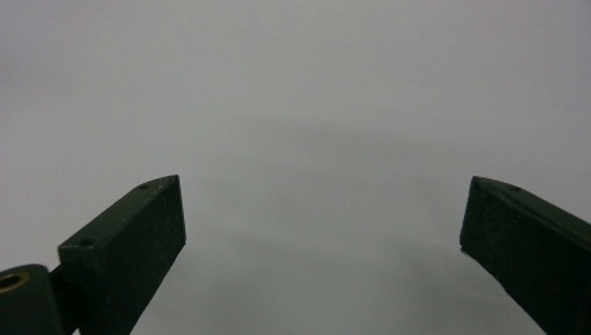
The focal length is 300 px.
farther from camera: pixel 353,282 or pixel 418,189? Pixel 418,189.
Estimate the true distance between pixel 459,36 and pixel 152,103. 7.9 inches.
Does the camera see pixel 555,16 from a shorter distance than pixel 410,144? No.
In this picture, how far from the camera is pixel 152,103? 6.7 inches.
